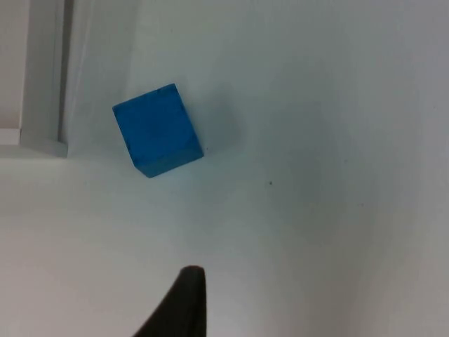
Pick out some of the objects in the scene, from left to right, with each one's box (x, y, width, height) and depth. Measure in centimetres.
- white tray: [0, 0, 67, 157], 32.0 cm
- blue cube: [113, 84, 90, 94], 30.7 cm

